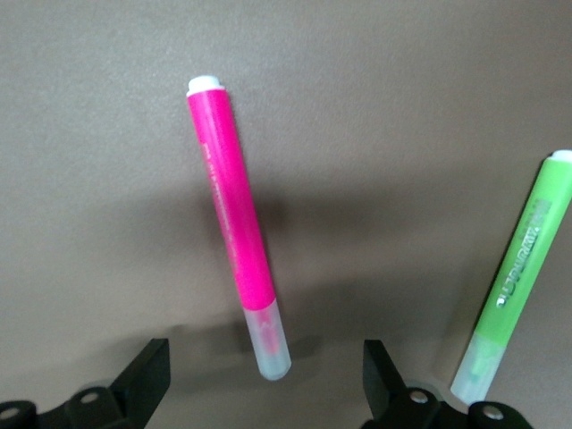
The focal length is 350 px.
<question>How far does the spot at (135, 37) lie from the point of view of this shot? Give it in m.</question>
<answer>Approx. 0.133 m.</answer>
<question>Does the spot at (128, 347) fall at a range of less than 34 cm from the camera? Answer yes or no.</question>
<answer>Yes.</answer>
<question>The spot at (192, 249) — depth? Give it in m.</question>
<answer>Approx. 0.153 m.</answer>
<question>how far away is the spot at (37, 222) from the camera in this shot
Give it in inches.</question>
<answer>Approx. 5.6 in.</answer>
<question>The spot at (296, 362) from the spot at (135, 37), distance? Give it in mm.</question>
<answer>Approx. 159 mm.</answer>
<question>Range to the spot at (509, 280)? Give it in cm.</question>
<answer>Approx. 16.4 cm.</answer>
